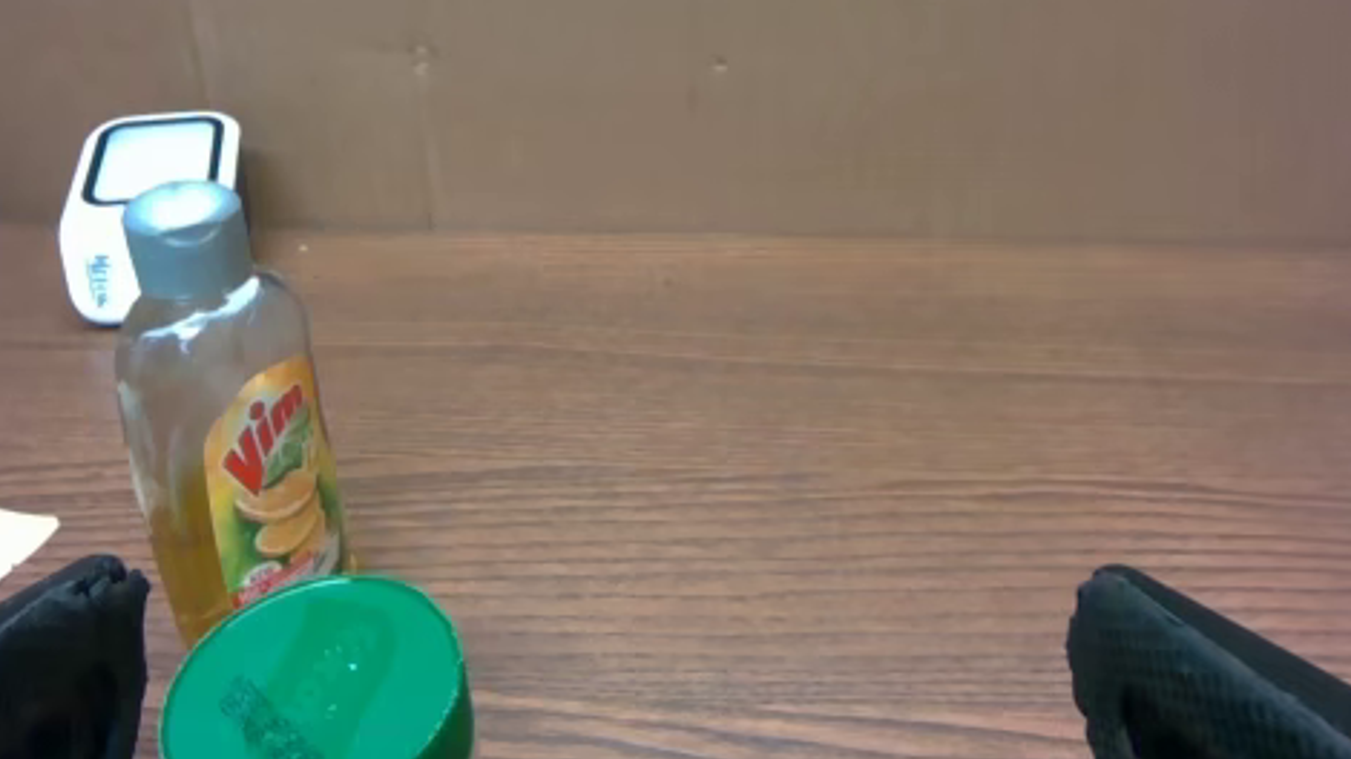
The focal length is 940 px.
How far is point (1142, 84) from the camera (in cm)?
56.7
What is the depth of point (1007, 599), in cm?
33.8
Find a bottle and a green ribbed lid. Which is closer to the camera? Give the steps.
Bottle: pixel (217, 369), depth ≈ 26.2 cm
Green ribbed lid: pixel (320, 691), depth ≈ 20.7 cm
Compare the depths: 20.7 < 26.2
Closer: green ribbed lid
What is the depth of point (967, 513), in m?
0.379
